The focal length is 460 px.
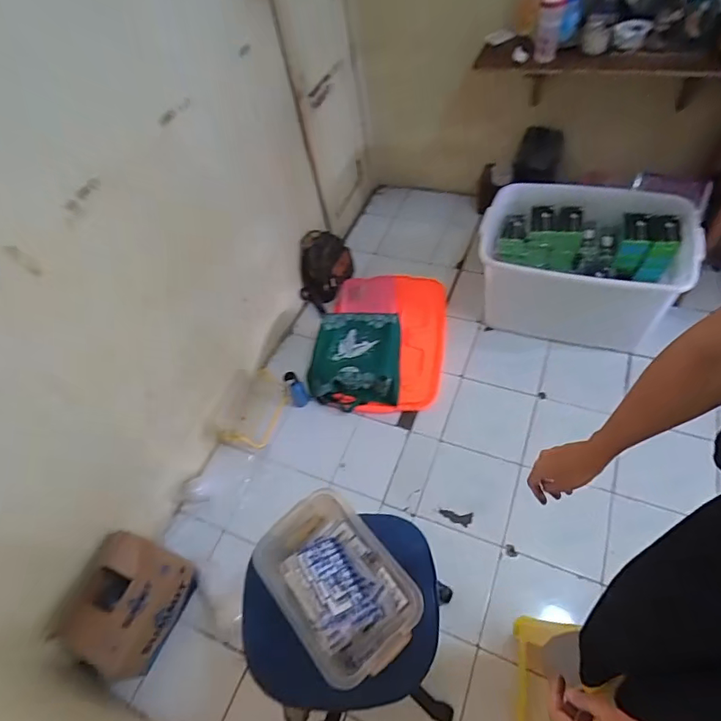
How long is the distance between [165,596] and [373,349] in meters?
1.084

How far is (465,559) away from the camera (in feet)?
4.758

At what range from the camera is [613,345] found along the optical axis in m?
1.787

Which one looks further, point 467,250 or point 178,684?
point 467,250

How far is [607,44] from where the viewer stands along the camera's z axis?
191.1cm

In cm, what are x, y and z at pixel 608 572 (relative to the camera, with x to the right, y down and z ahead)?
(76.1, 65.2, 140.1)

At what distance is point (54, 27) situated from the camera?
103.4 cm

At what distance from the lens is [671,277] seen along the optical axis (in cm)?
173.0

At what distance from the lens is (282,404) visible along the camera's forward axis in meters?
1.768

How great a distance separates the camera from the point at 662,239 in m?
1.709

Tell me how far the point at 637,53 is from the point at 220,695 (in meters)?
2.624

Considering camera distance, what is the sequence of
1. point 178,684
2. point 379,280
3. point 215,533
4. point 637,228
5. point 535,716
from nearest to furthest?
point 535,716
point 178,684
point 215,533
point 637,228
point 379,280

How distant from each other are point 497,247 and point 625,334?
1.963 ft

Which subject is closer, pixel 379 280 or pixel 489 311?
pixel 489 311

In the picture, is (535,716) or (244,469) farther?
(244,469)

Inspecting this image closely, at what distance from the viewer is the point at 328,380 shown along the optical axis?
179.0 cm

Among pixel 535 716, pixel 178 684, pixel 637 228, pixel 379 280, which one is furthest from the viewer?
pixel 379 280

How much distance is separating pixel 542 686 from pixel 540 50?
222.8cm

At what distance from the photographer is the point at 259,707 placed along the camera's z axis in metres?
1.334

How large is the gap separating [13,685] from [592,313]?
6.855 feet

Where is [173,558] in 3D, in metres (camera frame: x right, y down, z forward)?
(-0.605, 0.641, 1.480)

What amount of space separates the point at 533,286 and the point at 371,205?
43.25 inches

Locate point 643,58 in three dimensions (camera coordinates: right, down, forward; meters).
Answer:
(1.055, -1.123, 1.700)
